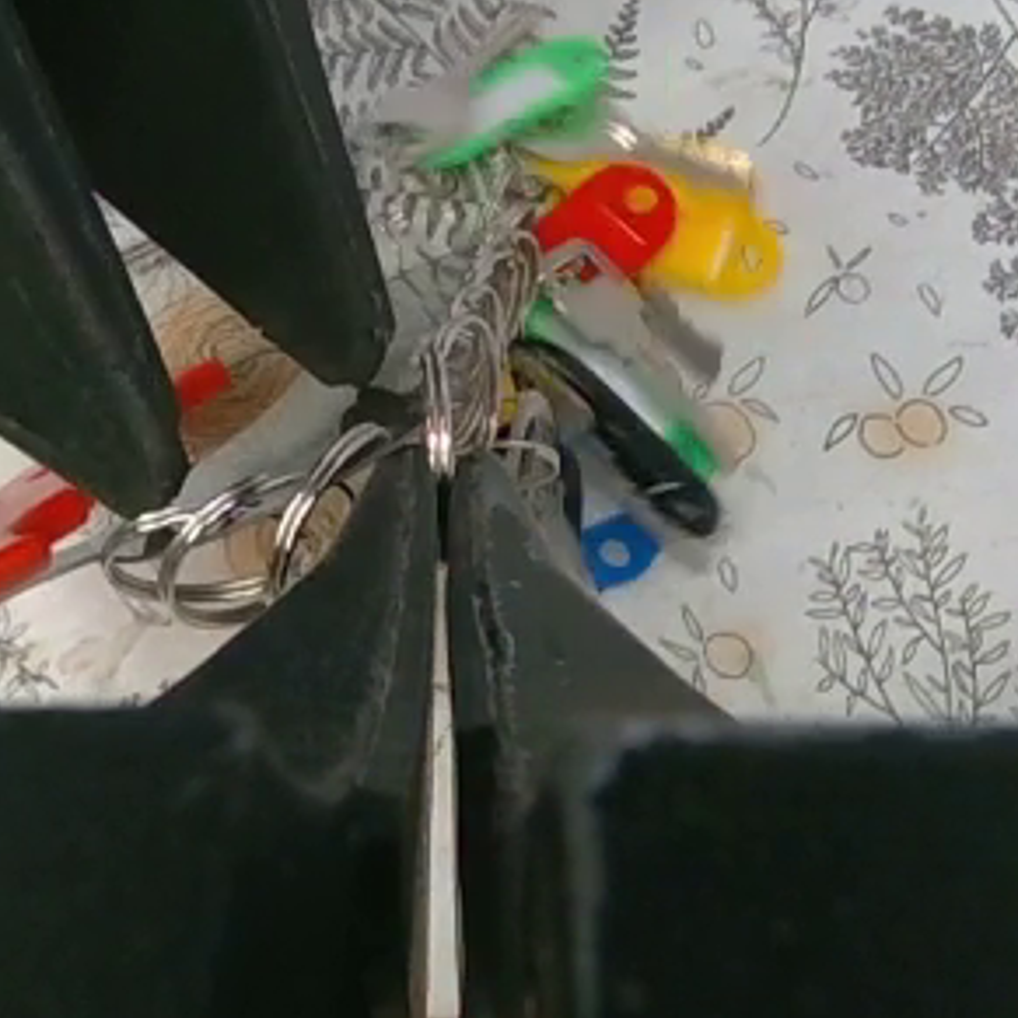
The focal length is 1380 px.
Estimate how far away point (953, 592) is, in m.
0.238
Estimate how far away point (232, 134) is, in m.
0.175
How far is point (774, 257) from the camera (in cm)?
27.5
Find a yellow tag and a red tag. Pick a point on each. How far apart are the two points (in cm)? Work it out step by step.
Yellow tag: pixel (725, 250), depth ~ 27.0 cm
Red tag: pixel (624, 211), depth ~ 27.0 cm
Difference in the image plane ~ 2.1 cm
Depth difference = 27.0 - 27.0 = 0.0 cm
Total distance = sqrt(difference in the image plane**2 + depth difference**2) = sqrt(2.1**2 + 0.0**2) = 2.1 cm
